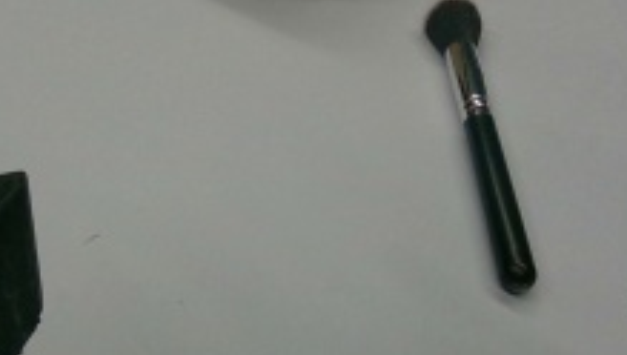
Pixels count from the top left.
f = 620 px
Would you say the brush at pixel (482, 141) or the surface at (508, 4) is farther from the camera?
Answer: The surface at (508, 4).
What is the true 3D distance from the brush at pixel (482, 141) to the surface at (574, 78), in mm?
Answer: 74 mm.
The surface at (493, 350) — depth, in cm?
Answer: 18.7 cm.
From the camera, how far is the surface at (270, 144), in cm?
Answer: 24.3 cm.
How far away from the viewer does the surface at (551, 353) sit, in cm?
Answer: 18.7 cm.
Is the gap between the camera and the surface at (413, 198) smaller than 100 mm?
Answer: Nope.
